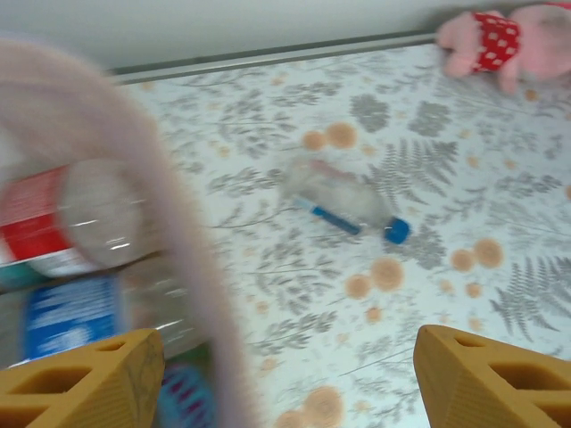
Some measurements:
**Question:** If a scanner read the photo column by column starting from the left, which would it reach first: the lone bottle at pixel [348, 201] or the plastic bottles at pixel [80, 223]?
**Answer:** The plastic bottles

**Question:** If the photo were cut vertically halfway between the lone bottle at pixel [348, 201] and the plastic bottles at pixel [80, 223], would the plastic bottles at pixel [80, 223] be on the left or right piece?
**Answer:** Left

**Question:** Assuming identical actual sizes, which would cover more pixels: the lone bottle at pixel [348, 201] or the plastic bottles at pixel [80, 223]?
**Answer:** The plastic bottles

